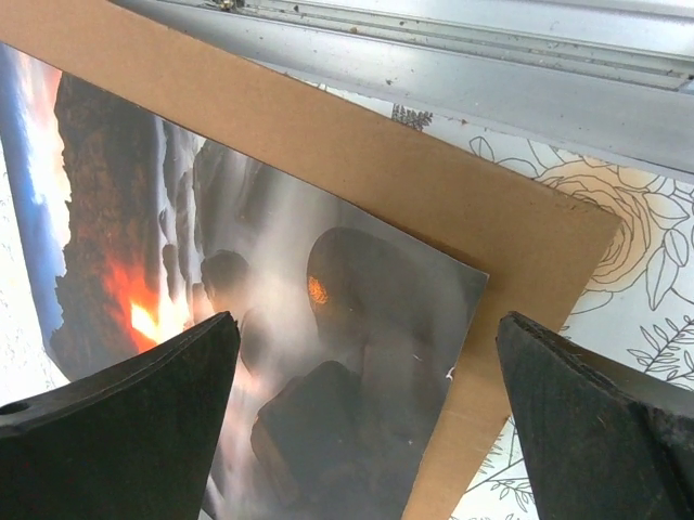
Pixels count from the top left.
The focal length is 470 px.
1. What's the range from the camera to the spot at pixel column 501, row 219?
roughly 0.153 metres
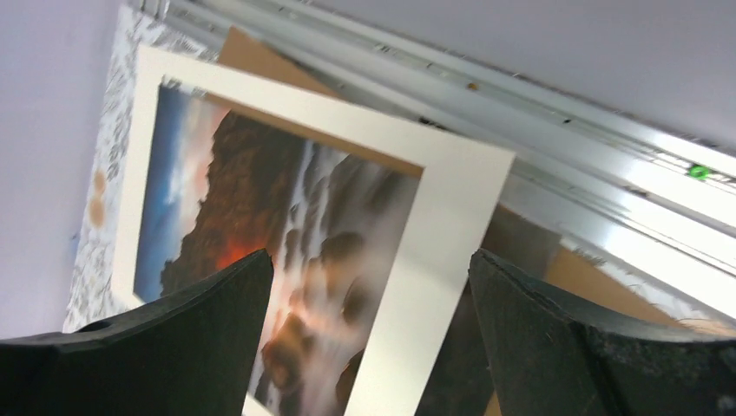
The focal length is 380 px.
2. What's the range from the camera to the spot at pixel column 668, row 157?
roughly 0.222 metres
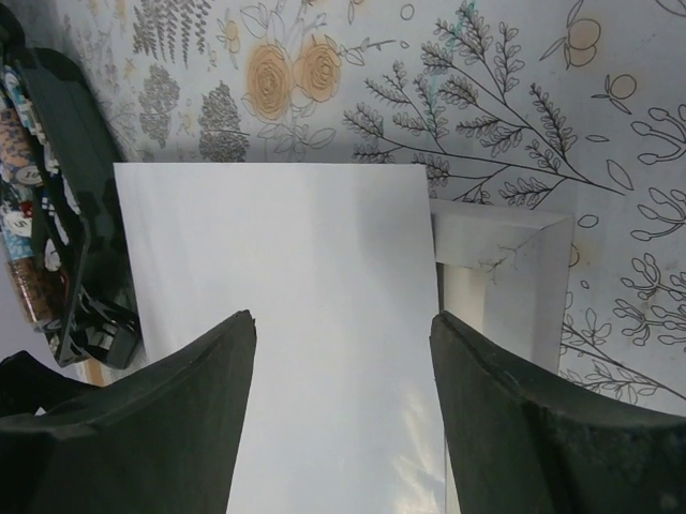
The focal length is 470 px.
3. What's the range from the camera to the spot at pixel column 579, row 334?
roughly 0.160 metres
